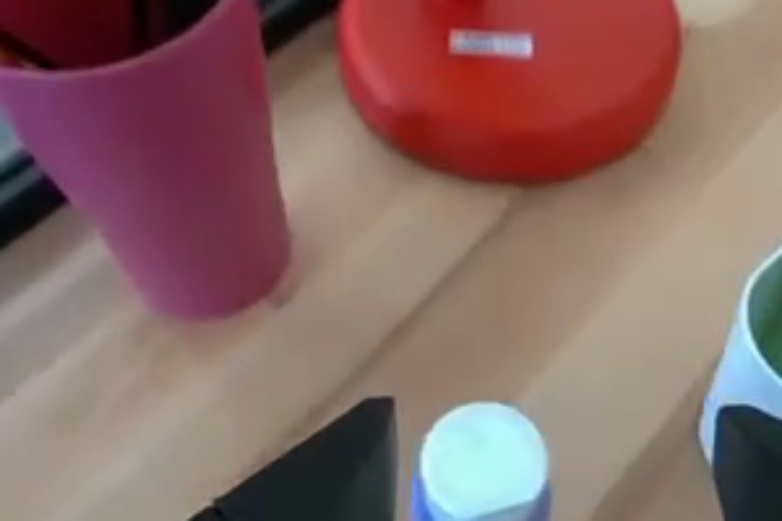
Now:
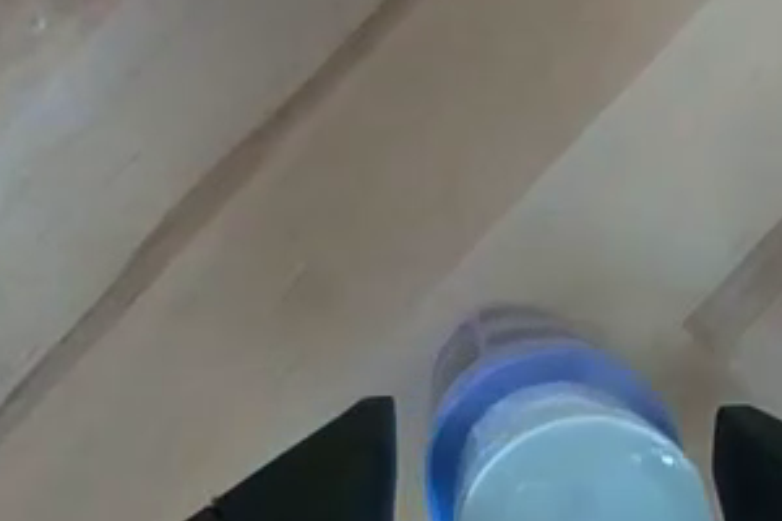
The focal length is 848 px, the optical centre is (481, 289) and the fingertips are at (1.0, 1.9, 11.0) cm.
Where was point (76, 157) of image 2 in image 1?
[194, 436]
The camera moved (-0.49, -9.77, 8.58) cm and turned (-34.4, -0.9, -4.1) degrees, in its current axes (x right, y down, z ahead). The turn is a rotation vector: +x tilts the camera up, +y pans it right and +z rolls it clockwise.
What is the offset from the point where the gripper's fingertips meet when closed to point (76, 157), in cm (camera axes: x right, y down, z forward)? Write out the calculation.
Match in image 1: (194, 436)
Lens distortion: small
With the camera's turn undone = (194, 436) rotated by (34.4, 0.9, 4.1) degrees = (193, -121)
Shift in y = -121 - 157 = -278 px
Pixels from centre = -121 - 289 = -410 px
Depth = (focal length * move down - pixels from centre * move ahead) / shift = (848 * (-9.77) - (-410) * 8.58) / (-278) = (-8284.96 - (-3517.8)) / (-278) = -4767.16 / (-278) = 17.1 cm
Right of the camera = (x - centre x) * depth / focal length = (76 - 481) * 17.1 / 848 = -8.2 cm
Down from the camera = (y - centre y) * depth / focal length = (157 - 289) * 17.1 / 848 = -2.7 cm
From the fingertips = (right, down, depth) - fingertips = (-8.2, -2.7, 17.1) - (1.0, 1.9, 11.0) = (-9.2, -4.6, 6.1) cm
Between the fingers? no
